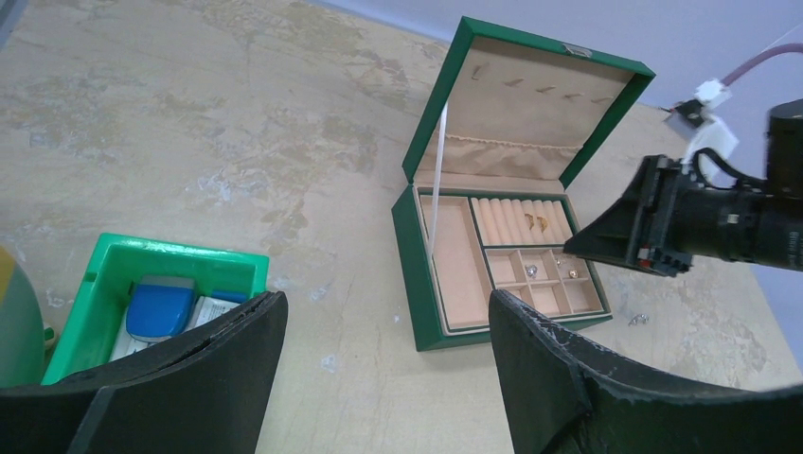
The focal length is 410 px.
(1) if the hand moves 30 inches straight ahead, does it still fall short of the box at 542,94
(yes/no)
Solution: No.
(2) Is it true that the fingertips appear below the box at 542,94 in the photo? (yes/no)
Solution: Yes.
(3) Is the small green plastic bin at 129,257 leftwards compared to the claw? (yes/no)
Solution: Yes.
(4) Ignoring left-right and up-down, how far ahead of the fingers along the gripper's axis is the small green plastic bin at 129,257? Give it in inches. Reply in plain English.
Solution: To be level with the small green plastic bin at 129,257, the gripper must still advance 4.3 inches.
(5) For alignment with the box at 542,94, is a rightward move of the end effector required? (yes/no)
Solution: Yes.
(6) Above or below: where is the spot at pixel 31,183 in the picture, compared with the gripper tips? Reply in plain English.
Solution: The spot at pixel 31,183 appears above the gripper tips in the picture.
